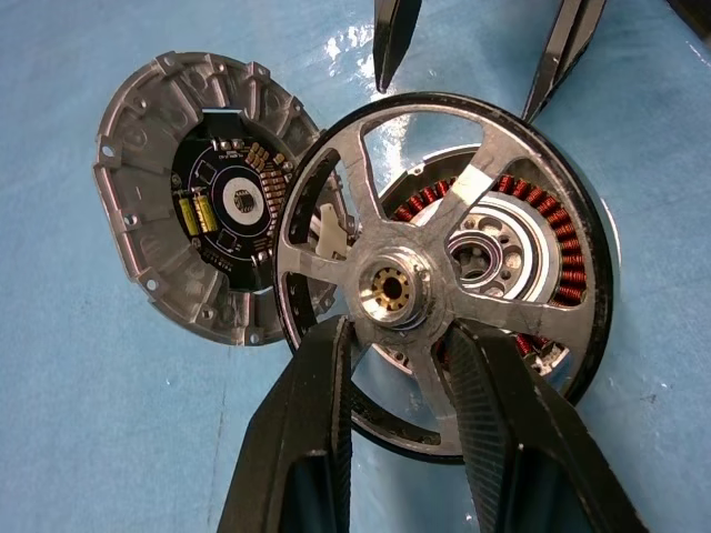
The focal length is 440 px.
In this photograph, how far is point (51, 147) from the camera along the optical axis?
1.034 ft

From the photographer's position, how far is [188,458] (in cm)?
20.5

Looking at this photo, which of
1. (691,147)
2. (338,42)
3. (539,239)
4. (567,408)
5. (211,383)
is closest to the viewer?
(567,408)

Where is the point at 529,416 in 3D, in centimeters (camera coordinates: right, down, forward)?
(2.6, 2.2, 6.6)

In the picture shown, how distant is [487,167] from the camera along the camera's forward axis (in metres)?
0.094

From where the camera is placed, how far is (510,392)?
0.228 feet

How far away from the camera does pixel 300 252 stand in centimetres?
12.4

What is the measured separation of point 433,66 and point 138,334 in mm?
216

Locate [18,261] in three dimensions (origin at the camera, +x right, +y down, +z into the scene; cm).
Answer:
(-22.0, -0.6, 28.4)

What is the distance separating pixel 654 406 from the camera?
147 mm

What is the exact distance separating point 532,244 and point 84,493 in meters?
0.236

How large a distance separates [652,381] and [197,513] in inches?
7.57

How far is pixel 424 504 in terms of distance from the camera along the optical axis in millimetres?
163

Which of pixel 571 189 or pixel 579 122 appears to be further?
pixel 579 122

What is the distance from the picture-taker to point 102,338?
0.800 feet

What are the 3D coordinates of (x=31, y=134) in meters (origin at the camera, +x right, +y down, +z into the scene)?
(-0.243, -0.102, 0.326)

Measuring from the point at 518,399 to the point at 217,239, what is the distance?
10.3 centimetres

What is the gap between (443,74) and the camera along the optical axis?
23.0 cm

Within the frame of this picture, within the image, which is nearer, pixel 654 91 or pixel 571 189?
pixel 571 189

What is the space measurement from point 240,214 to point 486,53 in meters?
0.165

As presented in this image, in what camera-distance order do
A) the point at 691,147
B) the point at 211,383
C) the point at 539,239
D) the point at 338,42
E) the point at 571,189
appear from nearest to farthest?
1. the point at 571,189
2. the point at 539,239
3. the point at 691,147
4. the point at 211,383
5. the point at 338,42

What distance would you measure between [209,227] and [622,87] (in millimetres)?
187
